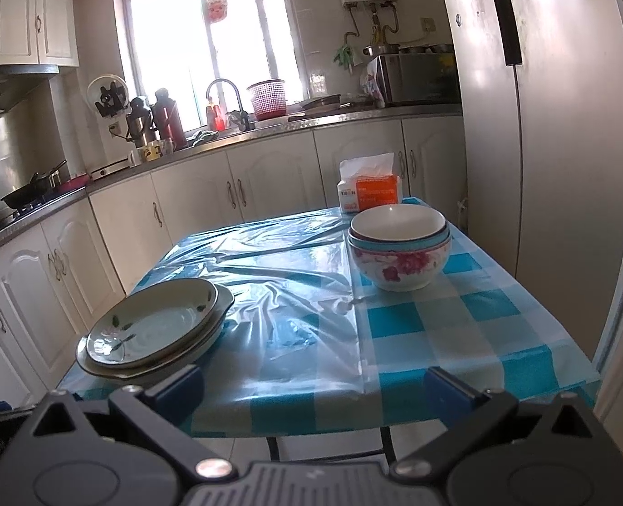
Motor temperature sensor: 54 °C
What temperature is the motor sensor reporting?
The motor sensor is reporting 54 °C.
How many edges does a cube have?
A cube has twelve edges.
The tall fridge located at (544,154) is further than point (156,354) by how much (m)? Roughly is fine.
0.32 m.
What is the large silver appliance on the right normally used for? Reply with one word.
Cooling
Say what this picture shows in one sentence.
It shows a kitchen with dishes on a covered table, seen from just behind a robot gripper.
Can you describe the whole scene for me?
A table with a shiny blue and white checked cover stands in a kitchen, with stacked plates on the left and stacked bowls and a packet of tissues on the right. Behind it are pale cupboards, a long counter with a sink tap, and a bright window. A large silver fridge stands on the right, and the dark jaws of a gripper show at the bottom.
